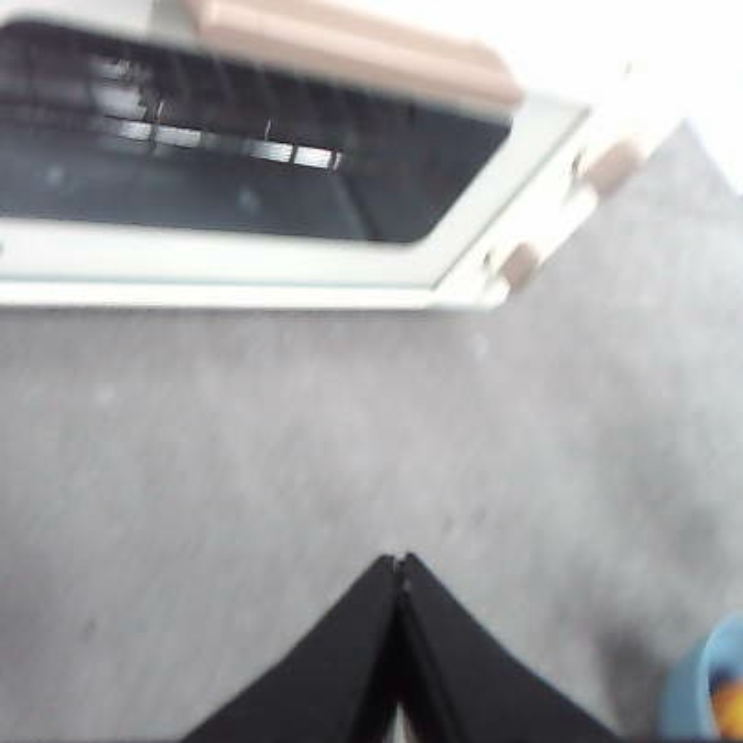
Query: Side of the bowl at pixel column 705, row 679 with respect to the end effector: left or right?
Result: right
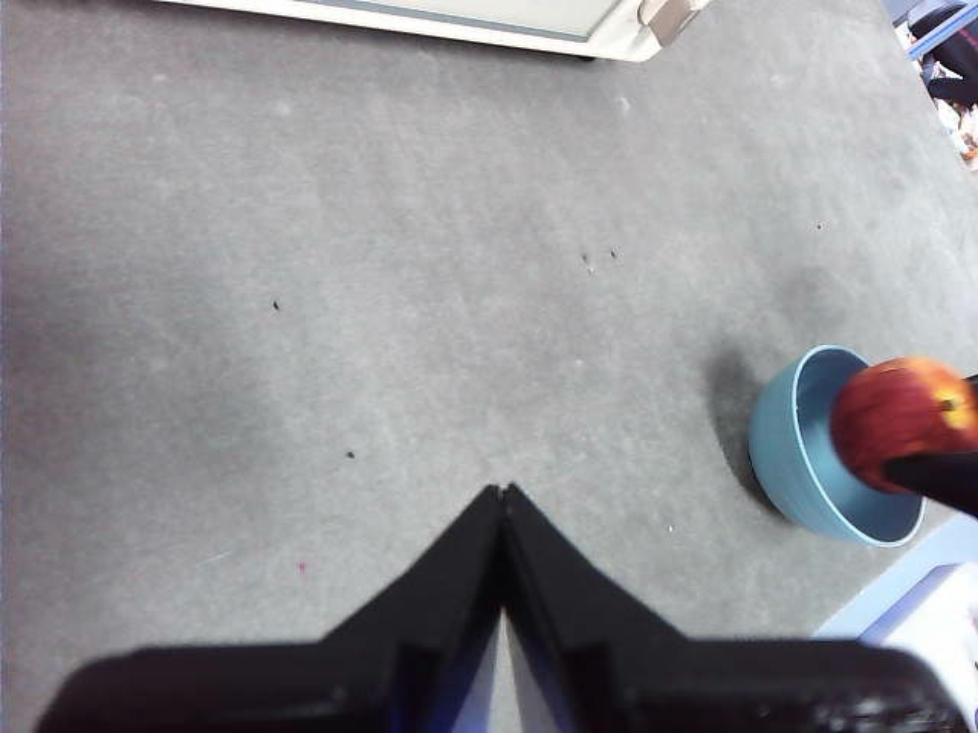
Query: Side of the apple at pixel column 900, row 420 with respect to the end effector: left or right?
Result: right
